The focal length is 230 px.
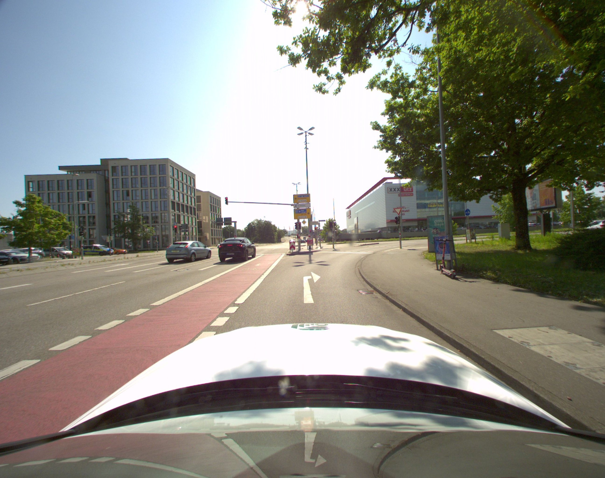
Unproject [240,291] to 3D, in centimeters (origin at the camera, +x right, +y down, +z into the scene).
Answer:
(-199, 159, 679)

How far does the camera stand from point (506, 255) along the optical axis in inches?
416

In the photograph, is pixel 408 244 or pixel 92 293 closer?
pixel 92 293

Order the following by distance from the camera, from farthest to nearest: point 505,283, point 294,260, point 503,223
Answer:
point 503,223 → point 294,260 → point 505,283

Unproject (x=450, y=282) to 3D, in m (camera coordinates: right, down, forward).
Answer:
(4.11, 1.28, 6.48)

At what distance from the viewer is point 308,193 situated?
27.5 metres

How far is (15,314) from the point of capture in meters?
4.95

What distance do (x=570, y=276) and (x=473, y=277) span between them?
194 cm

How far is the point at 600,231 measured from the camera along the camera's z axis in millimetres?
6571

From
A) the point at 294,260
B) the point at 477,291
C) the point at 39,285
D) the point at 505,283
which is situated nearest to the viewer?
the point at 477,291

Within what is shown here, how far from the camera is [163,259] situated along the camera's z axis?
747 inches

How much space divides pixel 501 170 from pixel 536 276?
8.20 m

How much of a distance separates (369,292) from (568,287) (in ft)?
13.6

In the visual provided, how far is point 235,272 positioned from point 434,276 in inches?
318

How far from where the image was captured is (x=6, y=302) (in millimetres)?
6083

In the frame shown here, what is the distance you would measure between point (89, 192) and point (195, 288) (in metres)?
85.0

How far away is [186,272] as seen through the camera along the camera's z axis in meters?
11.0

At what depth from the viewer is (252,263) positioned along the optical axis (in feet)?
47.2

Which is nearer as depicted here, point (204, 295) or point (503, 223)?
point (204, 295)

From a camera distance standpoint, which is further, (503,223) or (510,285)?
(503,223)

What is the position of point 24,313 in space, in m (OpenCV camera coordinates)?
(-6.37, 1.68, 5.12)

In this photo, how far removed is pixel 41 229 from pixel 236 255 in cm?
2297

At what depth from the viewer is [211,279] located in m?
9.11
